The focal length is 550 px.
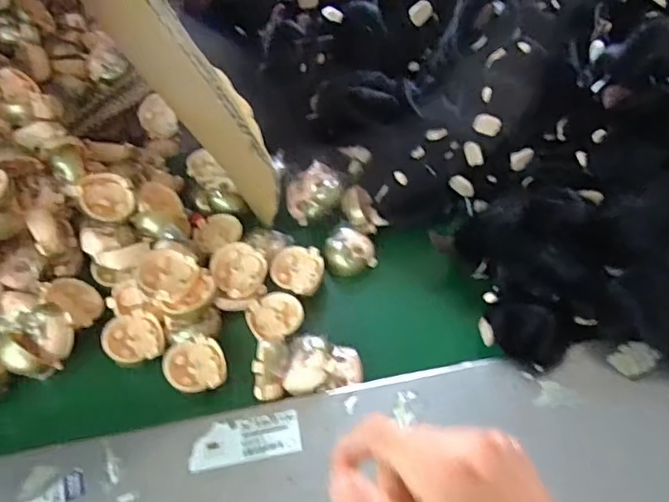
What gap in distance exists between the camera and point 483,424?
39.7 cm

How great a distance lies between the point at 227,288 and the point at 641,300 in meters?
0.339

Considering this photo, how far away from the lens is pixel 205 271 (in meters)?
0.491

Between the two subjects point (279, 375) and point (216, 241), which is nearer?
point (279, 375)

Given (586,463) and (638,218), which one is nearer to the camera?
(586,463)

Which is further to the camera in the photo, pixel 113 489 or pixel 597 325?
pixel 597 325

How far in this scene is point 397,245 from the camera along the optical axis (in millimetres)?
556

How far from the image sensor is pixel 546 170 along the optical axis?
52.5 cm

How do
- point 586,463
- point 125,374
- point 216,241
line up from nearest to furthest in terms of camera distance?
point 586,463 → point 125,374 → point 216,241

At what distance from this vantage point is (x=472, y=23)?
1.782 ft

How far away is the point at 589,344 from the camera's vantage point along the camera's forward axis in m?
0.436

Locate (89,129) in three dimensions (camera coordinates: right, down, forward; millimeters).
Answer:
(-264, -131, 605)

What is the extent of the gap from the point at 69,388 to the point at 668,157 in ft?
1.790

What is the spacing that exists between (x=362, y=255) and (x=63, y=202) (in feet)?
0.929

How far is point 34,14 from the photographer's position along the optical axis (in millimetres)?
623

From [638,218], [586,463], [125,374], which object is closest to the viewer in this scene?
[586,463]

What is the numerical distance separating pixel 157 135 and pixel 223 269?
0.788ft

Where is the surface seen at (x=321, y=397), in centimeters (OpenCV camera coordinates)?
(-1.0, 11.2, 42.5)

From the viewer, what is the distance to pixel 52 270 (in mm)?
518

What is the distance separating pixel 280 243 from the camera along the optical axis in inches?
21.77

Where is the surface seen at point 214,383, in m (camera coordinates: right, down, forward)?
(-0.094, 0.104, 0.440)

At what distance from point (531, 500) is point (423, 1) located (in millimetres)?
511

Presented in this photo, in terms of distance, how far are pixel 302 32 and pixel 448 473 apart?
0.507 meters
